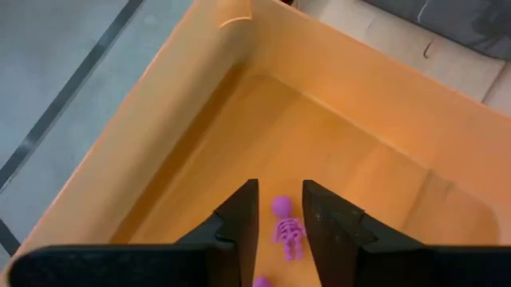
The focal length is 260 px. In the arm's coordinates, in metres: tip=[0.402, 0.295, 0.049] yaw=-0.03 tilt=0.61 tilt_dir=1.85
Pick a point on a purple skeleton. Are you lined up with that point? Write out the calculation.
Purple skeleton: at (287, 229)
Where the gripper would land, going straight down: (290, 194)
Error right in the picture ≈ -0.002 m
Error up in the picture ≈ -0.019 m
Picture right, in the arm's axes = (cos(yaw), sin(yaw)) = (cos(-0.03), sin(-0.03)) = (1.000, -0.030)
Picture up, in the arm's axes = (-sin(yaw), cos(yaw)) = (0.030, 1.000)
Move = error right * picture right + error up * picture up = -0.002 * (1.000, -0.030) + (-0.019) * (0.030, 1.000) = (-0.003, -0.019) m
New position = tip + move = (0.402, 0.295) + (-0.003, -0.019) = (0.399, 0.276) m
Length of the move = sqrt((-0.003)^2 + (-0.019)^2) = 0.019 m
Lined up (within 0.02 m)? 0.019 < 0.02, so yes
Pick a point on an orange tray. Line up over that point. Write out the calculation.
Orange tray: at (351, 104)
Where the gripper would land, going straight down: (290, 194)
Error right in the picture ≈ 0.035 m
Error up in the picture ≈ 0.047 m
Picture right, in the arm's axes = (cos(yaw), sin(yaw)) = (cos(-0.03), sin(-0.03)) = (1.000, -0.030)
Picture up, in the arm's axes = (-sin(yaw), cos(yaw)) = (0.030, 1.000)
Move = error right * picture right + error up * picture up = 0.035 * (1.000, -0.030) + 0.047 * (0.030, 1.000) = (0.036, 0.046) m
New position = tip + move = (0.402, 0.295) + (0.036, 0.046) = (0.438, 0.341) m
Length of the move = sqrt(0.036^2 + 0.046^2) = 0.058 m
Lined up already (within 0.02 m)? 0.058 >= 0.02, so no
